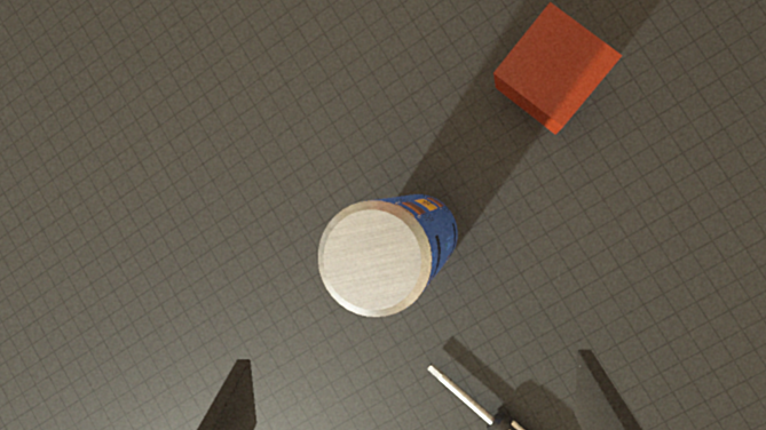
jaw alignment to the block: right by 8.2 cm; up by 7.3 cm
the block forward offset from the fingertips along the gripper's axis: 20.0 cm
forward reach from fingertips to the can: 11.4 cm
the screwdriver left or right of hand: right
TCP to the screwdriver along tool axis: 19.0 cm
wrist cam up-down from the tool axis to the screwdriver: down by 15.4 cm
